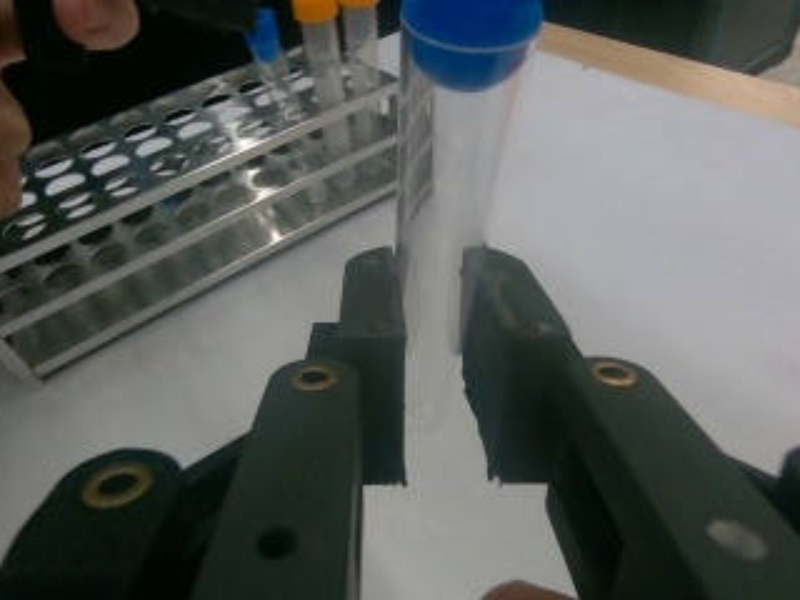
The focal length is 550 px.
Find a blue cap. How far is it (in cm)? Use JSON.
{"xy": [273, 48], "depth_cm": 25.8}
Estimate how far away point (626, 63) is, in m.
0.488
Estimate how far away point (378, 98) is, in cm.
30.1
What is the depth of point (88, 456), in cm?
23.8
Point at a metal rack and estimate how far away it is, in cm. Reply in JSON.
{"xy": [173, 191], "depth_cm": 25.9}
